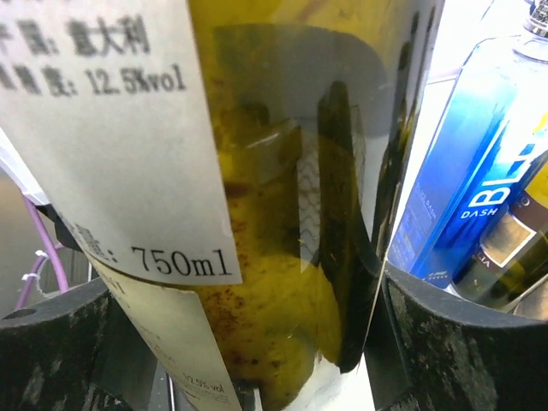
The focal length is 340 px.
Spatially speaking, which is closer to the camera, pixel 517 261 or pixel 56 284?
pixel 517 261

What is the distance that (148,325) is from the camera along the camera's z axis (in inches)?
2.54

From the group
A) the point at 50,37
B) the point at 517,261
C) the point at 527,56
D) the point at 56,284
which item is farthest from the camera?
the point at 56,284

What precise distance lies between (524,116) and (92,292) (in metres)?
0.25

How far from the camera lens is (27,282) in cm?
42.1

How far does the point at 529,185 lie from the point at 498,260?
8.8 centimetres

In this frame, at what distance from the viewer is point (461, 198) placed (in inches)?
10.40

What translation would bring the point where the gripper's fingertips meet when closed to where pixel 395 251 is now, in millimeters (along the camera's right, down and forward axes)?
(146, 32, 246)

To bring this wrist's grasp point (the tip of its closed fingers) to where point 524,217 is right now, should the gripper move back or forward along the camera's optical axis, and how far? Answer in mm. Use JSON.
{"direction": "forward", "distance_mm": 127}

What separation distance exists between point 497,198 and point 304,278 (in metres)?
0.27

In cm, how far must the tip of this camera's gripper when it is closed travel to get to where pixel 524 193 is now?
24.2

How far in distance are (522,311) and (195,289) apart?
0.31 metres

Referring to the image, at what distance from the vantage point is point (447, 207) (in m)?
0.28

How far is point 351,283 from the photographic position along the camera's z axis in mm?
76

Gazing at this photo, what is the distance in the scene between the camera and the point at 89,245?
0.06 meters

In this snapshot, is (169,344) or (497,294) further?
(497,294)

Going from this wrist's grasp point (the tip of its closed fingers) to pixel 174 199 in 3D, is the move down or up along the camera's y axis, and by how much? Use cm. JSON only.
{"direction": "up", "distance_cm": 2.1}

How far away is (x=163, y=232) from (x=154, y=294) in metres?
0.02

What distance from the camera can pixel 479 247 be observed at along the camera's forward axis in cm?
33.2

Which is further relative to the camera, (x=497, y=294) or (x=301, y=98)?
(x=497, y=294)

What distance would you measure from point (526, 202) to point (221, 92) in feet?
1.01

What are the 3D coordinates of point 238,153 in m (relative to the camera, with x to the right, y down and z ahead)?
(-0.005, -0.008, 0.048)

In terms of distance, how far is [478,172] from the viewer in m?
0.24

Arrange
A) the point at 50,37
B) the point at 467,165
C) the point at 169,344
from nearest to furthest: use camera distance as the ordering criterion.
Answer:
the point at 50,37
the point at 169,344
the point at 467,165

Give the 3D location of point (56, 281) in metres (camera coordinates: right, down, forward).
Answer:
(-0.280, 0.094, 0.422)

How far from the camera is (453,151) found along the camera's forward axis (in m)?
0.25

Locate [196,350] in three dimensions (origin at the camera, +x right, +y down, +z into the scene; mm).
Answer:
(-18, 32, 74)
